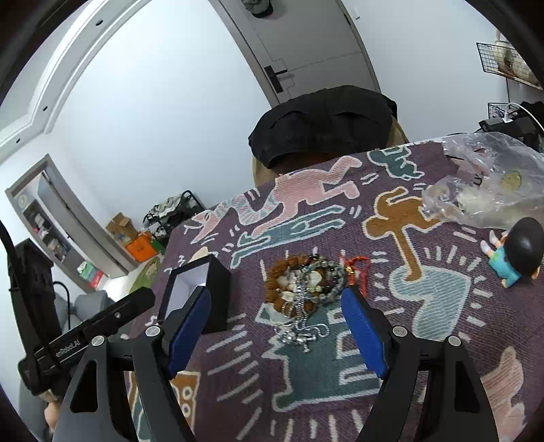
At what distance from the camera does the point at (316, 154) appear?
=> 24.3 inches
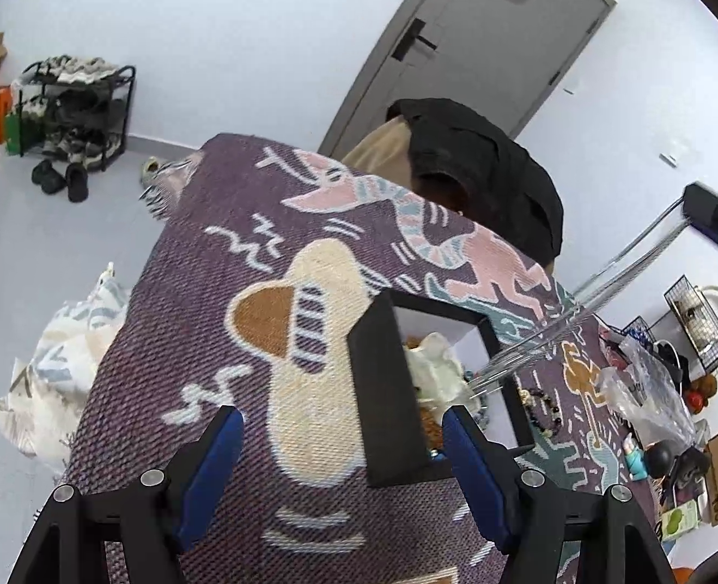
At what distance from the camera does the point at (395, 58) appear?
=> 49.2 inches
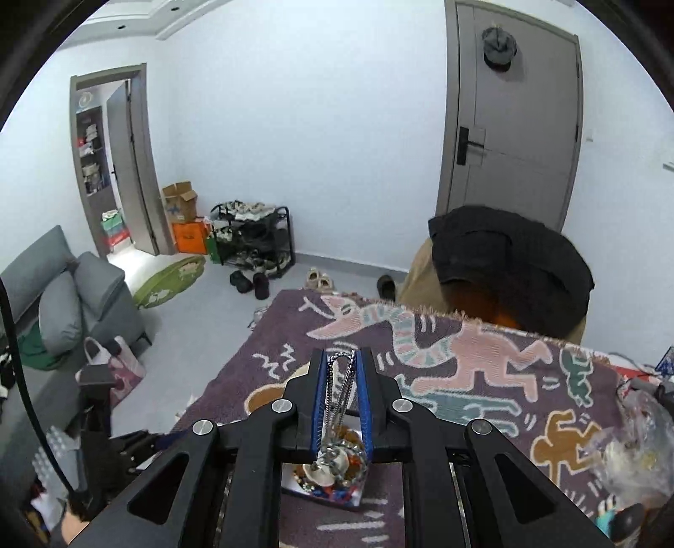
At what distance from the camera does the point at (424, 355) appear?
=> 16.2 inches
